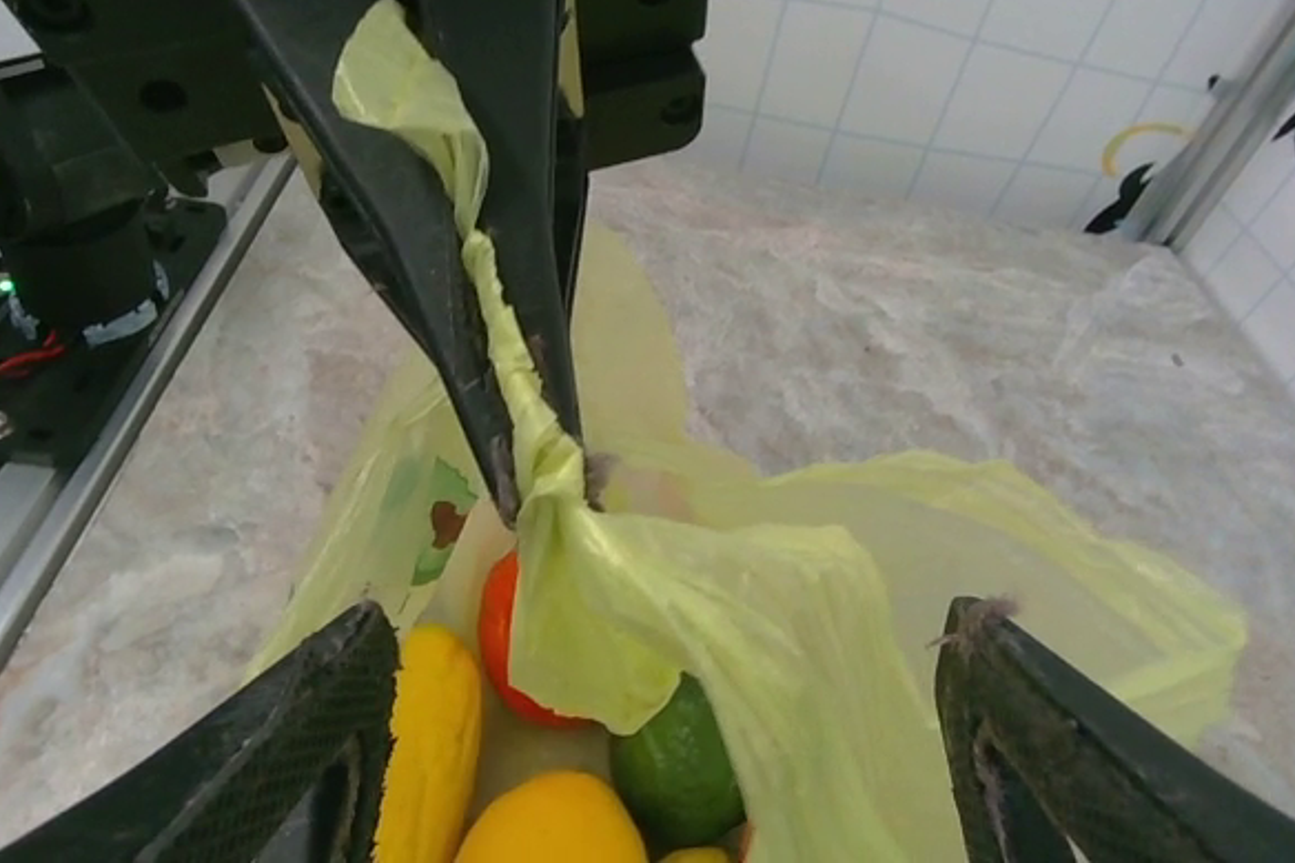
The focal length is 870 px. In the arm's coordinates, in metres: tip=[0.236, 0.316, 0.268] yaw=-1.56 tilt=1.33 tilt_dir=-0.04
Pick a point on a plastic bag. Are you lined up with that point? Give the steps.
Plastic bag: at (806, 624)
Going straight down, the gripper lands at: (659, 669)
Gap right in the picture ≈ 0.019 m
Gap up in the picture ≈ 0.009 m
Picture right, in the arm's axes = (cos(yaw), sin(yaw)) = (cos(-1.56), sin(-1.56)) = (0.011, -1.000)
Picture up, in the arm's axes = (-sin(yaw), cos(yaw)) = (1.000, 0.011)
Move = gap right × picture right + gap up × picture up = 0.019 × (0.011, -1.000) + 0.009 × (1.000, 0.011) = (0.009, -0.019) m
New position = tip + move = (0.236, 0.316) + (0.009, -0.019) = (0.245, 0.297) m
Distance to move = √(0.009² + (-0.019)²) = 0.021 m
Lined up (within 0.02 m)? 0.021 ≥ 0.02, so no
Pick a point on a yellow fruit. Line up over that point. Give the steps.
Yellow fruit: at (435, 724)
Going straight down, the gripper lands at: (659, 669)
Gap right in the picture ≈ -0.034 m
Gap up in the picture ≈ 0.085 m, ignoring height (the point only appears below the landing spot because of the viewpoint)
Picture right, in the arm's axes = (cos(yaw), sin(yaw)) = (cos(-1.56), sin(-1.56)) = (0.011, -1.000)
Picture up, in the arm's axes = (-sin(yaw), cos(yaw)) = (1.000, 0.011)
Move = gap right × picture right + gap up × picture up = -0.034 × (0.011, -1.000) + 0.085 × (1.000, 0.011) = (0.085, 0.035) m
New position = tip + move = (0.236, 0.316) + (0.085, 0.035) = (0.321, 0.351) m
Distance to move = √(0.085² + 0.035²) = 0.092 m
Lined up already (within 0.02 m)? 0.092 ≥ 0.02, so no
